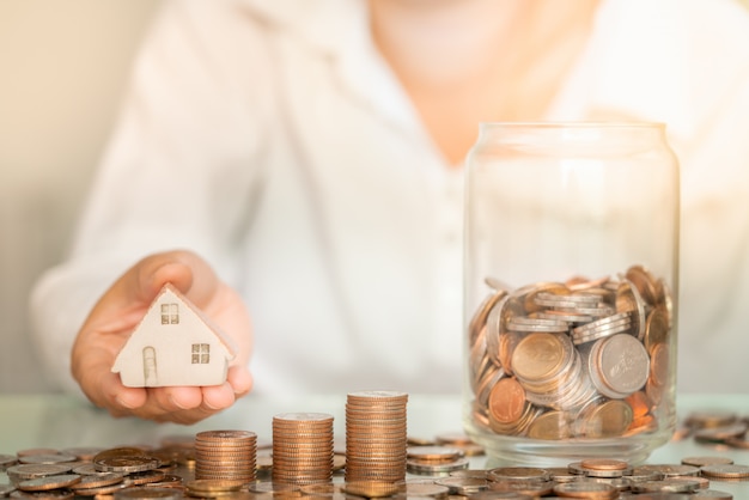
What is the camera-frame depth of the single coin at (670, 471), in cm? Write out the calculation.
Edge pixels: (634, 470), (699, 470)
True size parallel to the image plane ≈ 2.2 cm
Apparent size = 699 - 634 = 65 px
Focal length ≈ 1770 px
Distance from the camera = focal length × true size / apparent size = 1770 × 2.2 / 65 = 59.9 cm
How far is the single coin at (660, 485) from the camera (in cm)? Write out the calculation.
Edge pixels: (631, 485), (698, 485)
True size parallel to the image plane ≈ 2.1 cm
Apparent size = 698 - 631 = 67 px
Distance from the camera = focal length × true size / apparent size = 1770 × 2.1 / 67 = 55.5 cm
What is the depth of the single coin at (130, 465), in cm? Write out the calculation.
Edge pixels: (94, 465), (158, 463)
True size parallel to the image plane ≈ 2.1 cm
Apparent size = √((158 - 94)² + (465 - 463)²) = 64 px
Distance from the camera = focal length × true size / apparent size = 1770 × 2.1 / 64 = 58.1 cm
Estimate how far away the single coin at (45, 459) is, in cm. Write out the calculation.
Edge pixels: (19, 460), (77, 457)
True size parallel to the image plane ≈ 2.0 cm
Apparent size = √((77 - 19)² + (460 - 457)²) = 58 px
Distance from the camera = focal length × true size / apparent size = 1770 × 2.0 / 58 = 61.0 cm
